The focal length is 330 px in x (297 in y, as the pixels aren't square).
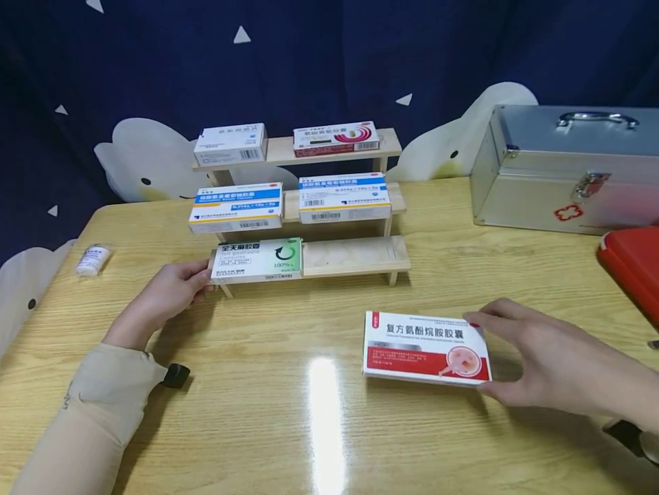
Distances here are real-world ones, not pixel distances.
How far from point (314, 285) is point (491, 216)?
32.1cm

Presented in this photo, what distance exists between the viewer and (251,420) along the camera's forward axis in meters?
0.387

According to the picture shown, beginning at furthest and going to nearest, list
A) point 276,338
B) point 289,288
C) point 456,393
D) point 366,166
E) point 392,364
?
point 366,166 > point 289,288 > point 276,338 > point 456,393 > point 392,364

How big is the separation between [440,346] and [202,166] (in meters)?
0.397

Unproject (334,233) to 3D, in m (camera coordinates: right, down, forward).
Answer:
(0.008, -0.028, 0.585)

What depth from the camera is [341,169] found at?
2.090 feet

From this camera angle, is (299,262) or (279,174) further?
(279,174)

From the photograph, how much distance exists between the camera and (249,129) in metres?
0.463

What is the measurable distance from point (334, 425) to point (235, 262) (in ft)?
0.856

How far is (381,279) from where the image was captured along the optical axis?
512mm

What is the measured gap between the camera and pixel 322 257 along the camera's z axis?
48.1 cm

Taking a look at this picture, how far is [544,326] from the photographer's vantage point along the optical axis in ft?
0.970

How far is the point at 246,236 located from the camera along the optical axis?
0.602 metres

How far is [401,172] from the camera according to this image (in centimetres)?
64.9

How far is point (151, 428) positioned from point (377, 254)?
1.227 feet

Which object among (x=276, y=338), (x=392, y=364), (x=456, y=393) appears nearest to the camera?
(x=392, y=364)

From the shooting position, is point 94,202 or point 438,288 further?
point 94,202

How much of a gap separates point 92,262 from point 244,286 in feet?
0.879

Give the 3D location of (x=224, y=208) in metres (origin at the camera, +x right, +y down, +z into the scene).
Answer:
(-0.144, -0.059, 0.445)

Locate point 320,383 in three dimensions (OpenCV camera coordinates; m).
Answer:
(-0.012, 0.189, 0.411)

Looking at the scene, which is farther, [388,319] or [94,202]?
[94,202]

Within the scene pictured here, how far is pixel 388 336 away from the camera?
36.5 cm

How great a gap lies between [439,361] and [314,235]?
1.042 ft
